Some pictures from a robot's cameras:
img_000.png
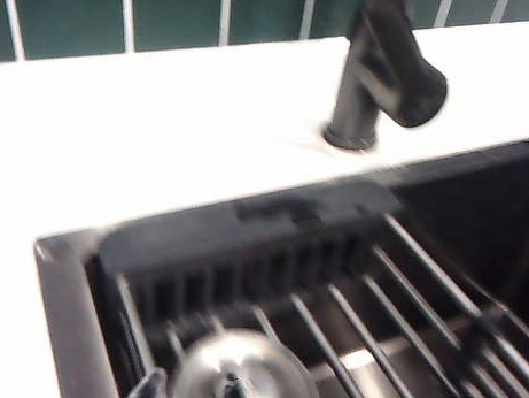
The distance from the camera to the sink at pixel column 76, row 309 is 268 millimeters.
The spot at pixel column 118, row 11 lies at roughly 367 millimeters from the camera.
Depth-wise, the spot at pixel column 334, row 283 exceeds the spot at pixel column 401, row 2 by 101 millimeters.
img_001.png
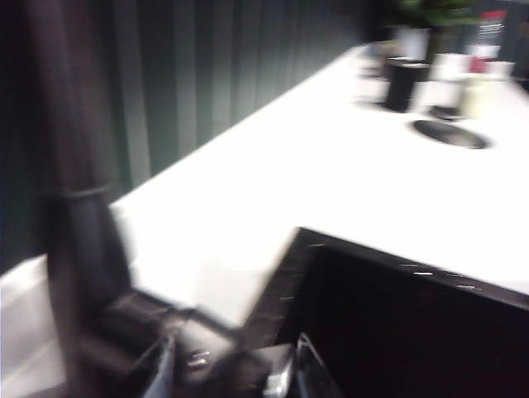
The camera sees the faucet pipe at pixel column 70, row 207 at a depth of 141 millimeters.
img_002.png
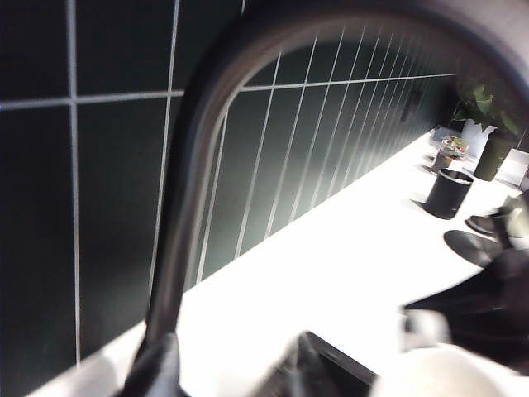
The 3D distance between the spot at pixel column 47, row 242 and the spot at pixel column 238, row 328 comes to 295 millimeters.
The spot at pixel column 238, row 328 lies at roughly 490 millimeters from the camera.
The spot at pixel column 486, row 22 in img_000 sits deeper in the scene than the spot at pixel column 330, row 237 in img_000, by 189 millimeters.
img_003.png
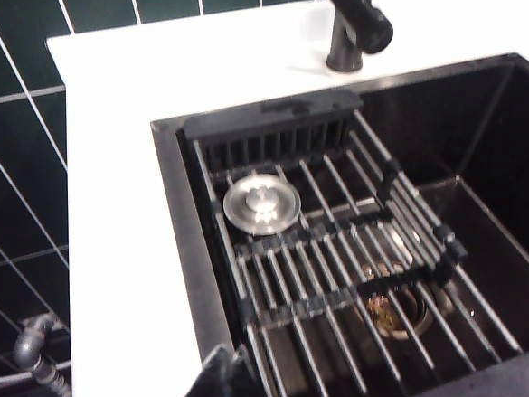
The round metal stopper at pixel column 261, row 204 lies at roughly 447 millimeters from the camera.
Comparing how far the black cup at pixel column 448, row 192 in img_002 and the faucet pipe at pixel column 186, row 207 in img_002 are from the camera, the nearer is the faucet pipe.
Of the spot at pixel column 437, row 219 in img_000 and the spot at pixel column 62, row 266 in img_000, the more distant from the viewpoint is the spot at pixel column 437, row 219 in img_000.
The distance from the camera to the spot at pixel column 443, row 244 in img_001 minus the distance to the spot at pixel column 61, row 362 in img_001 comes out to 230 millimeters.
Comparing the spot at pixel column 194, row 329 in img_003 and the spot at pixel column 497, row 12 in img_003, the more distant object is the spot at pixel column 497, row 12 in img_003.
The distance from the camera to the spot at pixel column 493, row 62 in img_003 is 540 millimeters.
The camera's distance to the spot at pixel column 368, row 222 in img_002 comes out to 838 millimeters.
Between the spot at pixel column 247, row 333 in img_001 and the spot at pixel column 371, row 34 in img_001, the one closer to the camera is the spot at pixel column 247, row 333 in img_001.
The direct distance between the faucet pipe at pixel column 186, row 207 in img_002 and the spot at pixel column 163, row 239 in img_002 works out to 29 millimeters.
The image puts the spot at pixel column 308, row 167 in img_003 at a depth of 523 millimeters.
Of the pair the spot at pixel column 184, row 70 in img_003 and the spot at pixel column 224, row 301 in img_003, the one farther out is the spot at pixel column 184, row 70 in img_003.
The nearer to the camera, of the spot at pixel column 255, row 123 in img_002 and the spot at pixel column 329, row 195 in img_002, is the spot at pixel column 255, row 123 in img_002.
